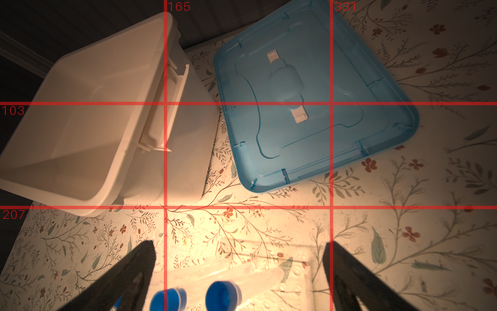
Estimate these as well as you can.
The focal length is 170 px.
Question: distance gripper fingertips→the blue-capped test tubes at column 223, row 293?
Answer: 25 millimeters

